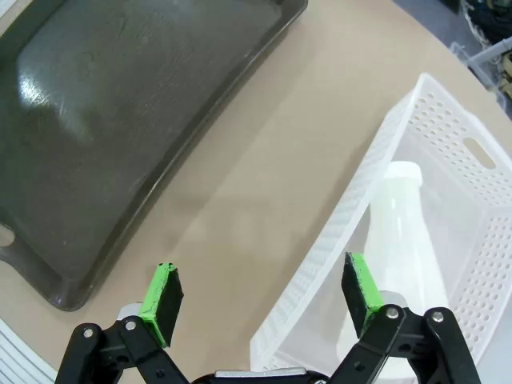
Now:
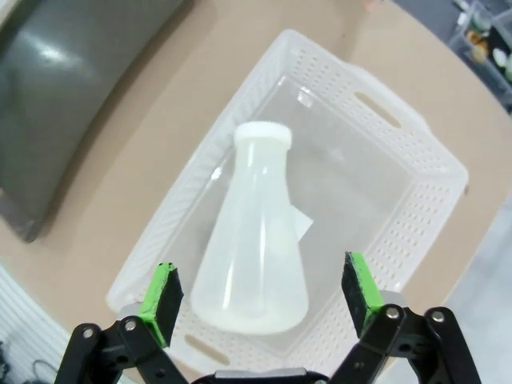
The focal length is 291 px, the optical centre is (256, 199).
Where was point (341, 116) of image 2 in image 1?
[433, 159]
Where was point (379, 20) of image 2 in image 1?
[446, 70]
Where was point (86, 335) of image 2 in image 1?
on the gripper
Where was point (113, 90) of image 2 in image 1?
[198, 112]
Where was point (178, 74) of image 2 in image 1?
[281, 104]
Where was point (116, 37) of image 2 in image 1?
[197, 49]
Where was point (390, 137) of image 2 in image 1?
[475, 177]
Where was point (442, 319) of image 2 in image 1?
on the gripper
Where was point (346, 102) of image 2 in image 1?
[447, 146]
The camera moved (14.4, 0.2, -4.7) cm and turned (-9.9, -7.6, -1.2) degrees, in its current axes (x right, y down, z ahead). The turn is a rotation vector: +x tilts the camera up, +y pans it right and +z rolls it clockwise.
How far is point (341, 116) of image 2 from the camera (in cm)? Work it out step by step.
Same point in image 1: (433, 159)
Lens distortion: too large to triangulate
Estimated depth ≈ 28.6 cm
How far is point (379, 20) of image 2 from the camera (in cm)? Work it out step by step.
Same point in image 1: (446, 70)
Lens distortion: too large to triangulate
Estimated depth ≈ 27.8 cm
